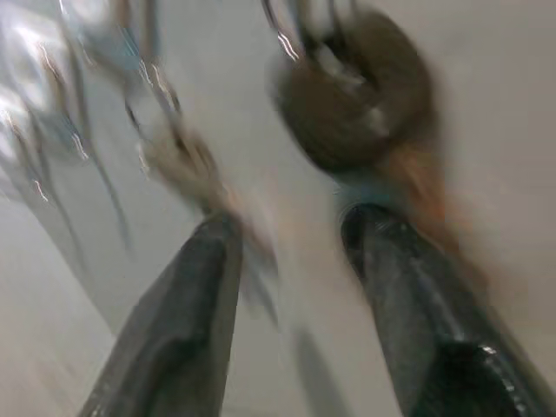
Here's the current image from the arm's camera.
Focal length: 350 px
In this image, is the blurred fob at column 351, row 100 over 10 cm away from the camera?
no
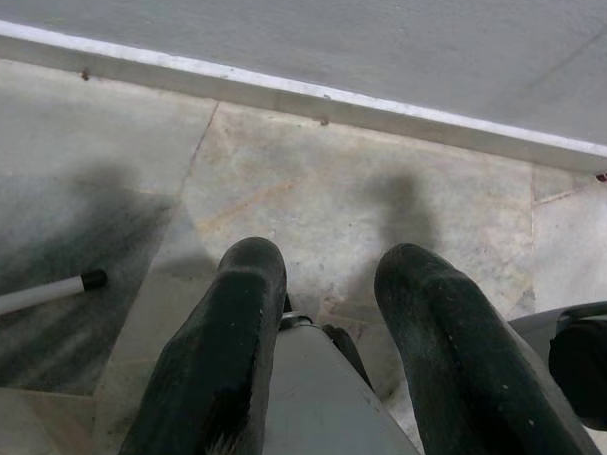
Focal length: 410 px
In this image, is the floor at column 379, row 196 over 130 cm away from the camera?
no
